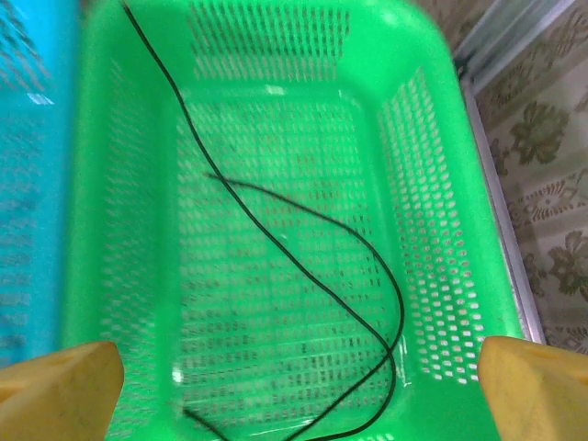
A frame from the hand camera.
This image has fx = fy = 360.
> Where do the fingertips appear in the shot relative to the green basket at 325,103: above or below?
below
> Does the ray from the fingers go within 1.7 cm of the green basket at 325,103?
no
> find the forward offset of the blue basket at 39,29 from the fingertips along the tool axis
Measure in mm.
223 mm
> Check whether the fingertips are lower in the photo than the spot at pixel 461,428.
no
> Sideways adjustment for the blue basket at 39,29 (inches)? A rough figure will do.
left: 7 in
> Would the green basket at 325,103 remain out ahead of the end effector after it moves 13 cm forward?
yes
